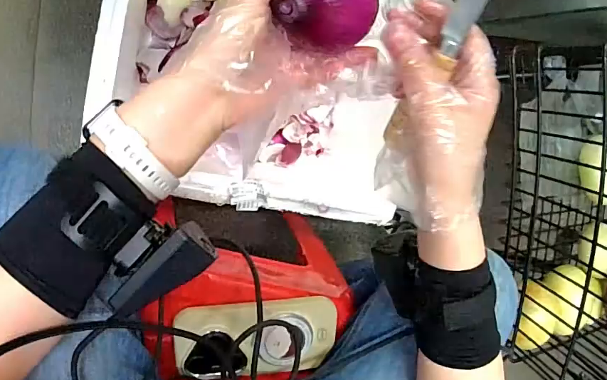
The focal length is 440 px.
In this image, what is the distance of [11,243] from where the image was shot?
20.5 centimetres

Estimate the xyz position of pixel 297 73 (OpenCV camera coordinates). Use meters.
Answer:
(-0.001, -0.082, 0.300)

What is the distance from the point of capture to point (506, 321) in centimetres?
39.0

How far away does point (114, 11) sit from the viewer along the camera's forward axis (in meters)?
0.475

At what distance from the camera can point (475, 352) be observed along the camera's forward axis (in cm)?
30.3

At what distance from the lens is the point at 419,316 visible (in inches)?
12.93

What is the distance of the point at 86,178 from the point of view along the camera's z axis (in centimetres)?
21.6

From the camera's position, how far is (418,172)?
268 mm

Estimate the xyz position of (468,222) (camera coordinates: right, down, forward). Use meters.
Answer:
(0.111, 0.018, 0.276)

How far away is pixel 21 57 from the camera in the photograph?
2.337 ft

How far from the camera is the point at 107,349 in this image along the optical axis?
0.986 ft

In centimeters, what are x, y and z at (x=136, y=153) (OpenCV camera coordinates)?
(-9.0, -2.1, 22.5)
